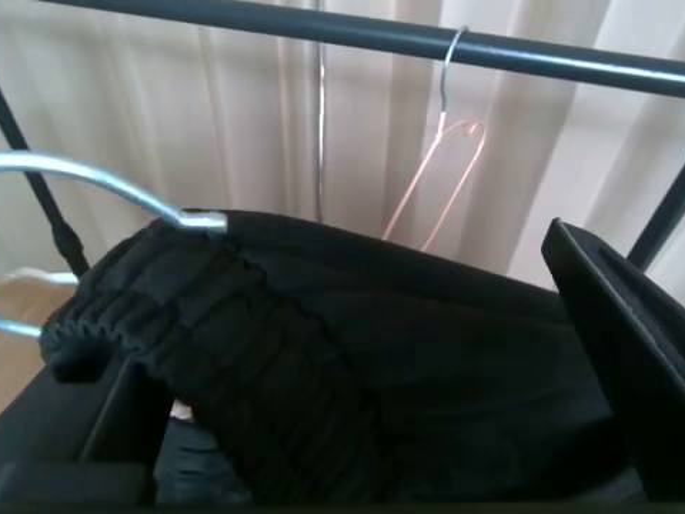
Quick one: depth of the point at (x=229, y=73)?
85.8 cm
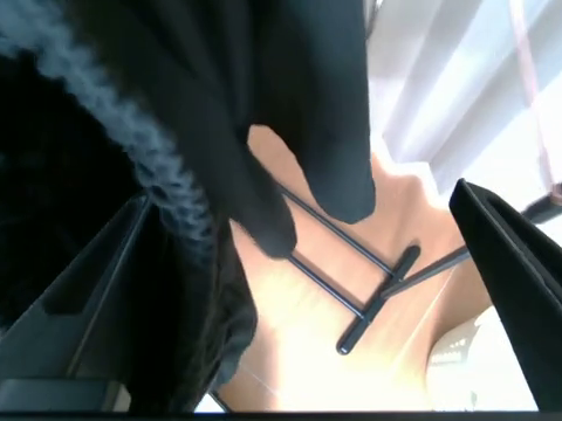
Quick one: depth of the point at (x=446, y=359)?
92.8 cm
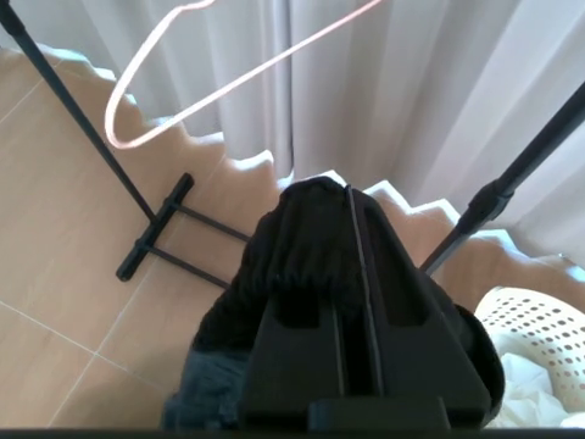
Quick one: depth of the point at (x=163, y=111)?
146.9 cm
